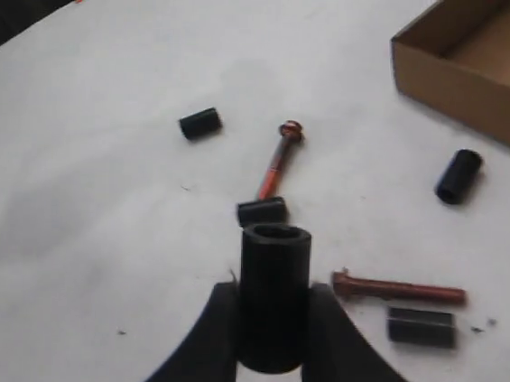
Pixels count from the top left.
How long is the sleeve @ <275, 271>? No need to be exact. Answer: Around 4 cm long.
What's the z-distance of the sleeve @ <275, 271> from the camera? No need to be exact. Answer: 10 cm.
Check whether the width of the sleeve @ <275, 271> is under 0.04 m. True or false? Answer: True.
